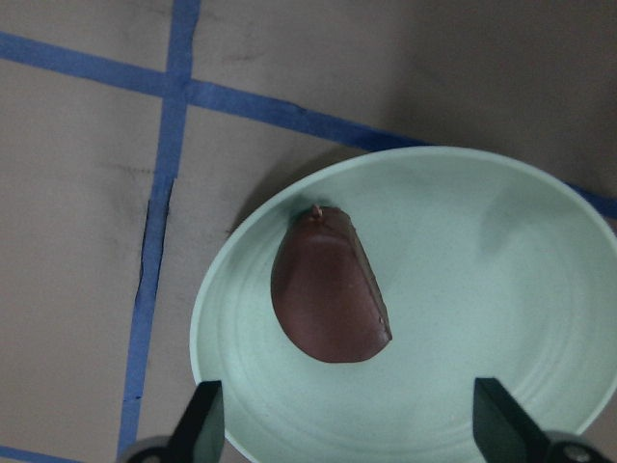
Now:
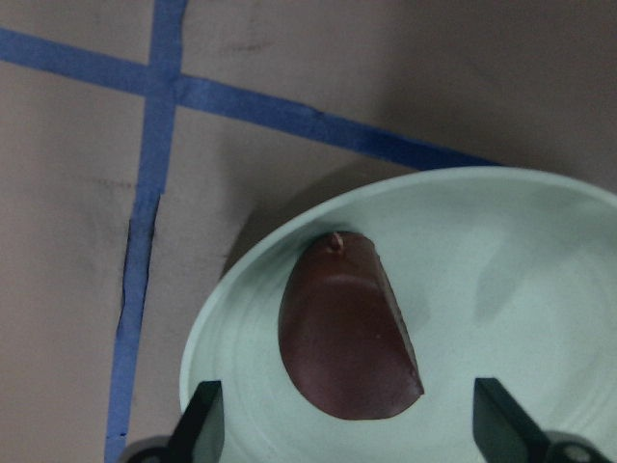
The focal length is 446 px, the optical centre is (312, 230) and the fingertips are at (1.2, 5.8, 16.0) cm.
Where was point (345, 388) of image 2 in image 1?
[327, 334]
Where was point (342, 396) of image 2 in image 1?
[325, 342]
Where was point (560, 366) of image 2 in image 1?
[516, 327]
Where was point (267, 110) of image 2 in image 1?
[260, 107]
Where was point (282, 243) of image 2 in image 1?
[273, 215]
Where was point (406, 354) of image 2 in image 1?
[376, 305]
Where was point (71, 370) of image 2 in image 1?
[95, 337]
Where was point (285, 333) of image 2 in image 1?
[277, 289]
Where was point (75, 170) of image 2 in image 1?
[104, 159]
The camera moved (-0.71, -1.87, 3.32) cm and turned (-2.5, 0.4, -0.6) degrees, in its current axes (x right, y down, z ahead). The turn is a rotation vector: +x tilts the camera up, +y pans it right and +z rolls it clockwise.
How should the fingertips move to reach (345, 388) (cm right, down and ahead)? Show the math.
Same point in image 1: (327, 334)
Lens distortion: small
Corrected for the turn = (327, 334) rotated by (2.5, -0.4, 0.6) degrees = (323, 314)
Shift in y = 314 − 388 = -74 px
Pixels from centre = 314 − 230 = 84 px
Depth = (focal length × move down − pixels from centre × move ahead) ÷ shift = (446 × (-1.87) − 84 × 3.32) ÷ (-74) = (-834.02 − 278.88) ÷ (-74) = -1112.9 ÷ (-74) = 15.0 cm
Right of the camera = (x − centre x) × depth ÷ focal length = (345 − 312) × 15.0 ÷ 446 = 1.1 cm
Down from the camera = (y − centre y) × depth ÷ focal length = (388 − 230) × 15.0 ÷ 446 = 5.3 cm
Offset = (right, down, depth) − fingertips = (1.1, 5.3, 15.0) − (1.2, 5.8, 16.0) = (-0.1, -0.5, -1.0) cm
Would the fingertips close on that exact spot? yes
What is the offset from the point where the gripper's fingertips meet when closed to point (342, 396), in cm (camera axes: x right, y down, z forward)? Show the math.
Same point in image 1: (325, 342)
Lens distortion: small
Corrected for the turn = (325, 342) rotated by (2.5, -0.4, 0.6) degrees = (321, 322)
Shift in y = 322 − 396 = -74 px
Pixels from centre = 322 − 230 = 92 px
Depth = (focal length × move down − pixels from centre × move ahead) ÷ shift = (446 × (-1.87) − 92 × 3.32) ÷ (-74) = (-834.02 − 305.44) ÷ (-74) = -1139.46 ÷ (-74) = 15.4 cm
Right of the camera = (x − centre x) × depth ÷ focal length = (342 − 312) × 15.4 ÷ 446 = 1.0 cm
Down from the camera = (y − centre y) × depth ÷ focal length = (396 − 230) × 15.4 ÷ 446 = 5.7 cm
Offset = (right, down, depth) − fingertips = (1.0, 5.7, 15.4) − (1.2, 5.8, 16.0) = (-0.2, -0.1, -0.6) cm
Would the fingertips close on that exact spot? yes
